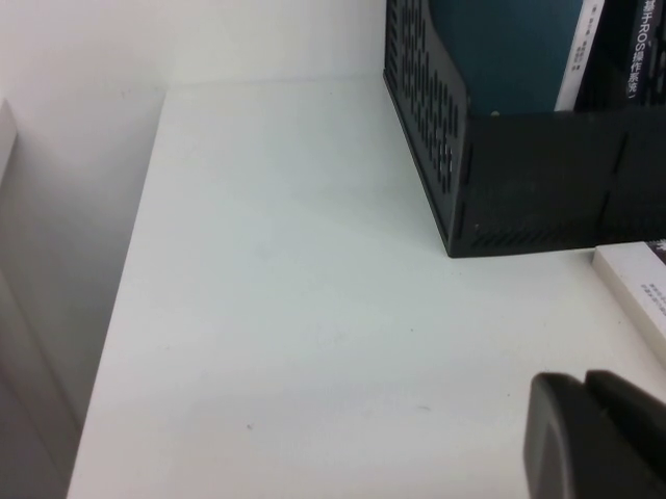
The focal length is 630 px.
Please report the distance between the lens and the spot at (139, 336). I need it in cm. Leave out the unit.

31.5

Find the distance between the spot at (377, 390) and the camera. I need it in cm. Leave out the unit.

30.0

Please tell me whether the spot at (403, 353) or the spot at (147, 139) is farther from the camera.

spot at (147, 139)

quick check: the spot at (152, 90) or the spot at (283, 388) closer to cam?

spot at (283, 388)

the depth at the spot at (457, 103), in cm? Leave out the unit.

33.1

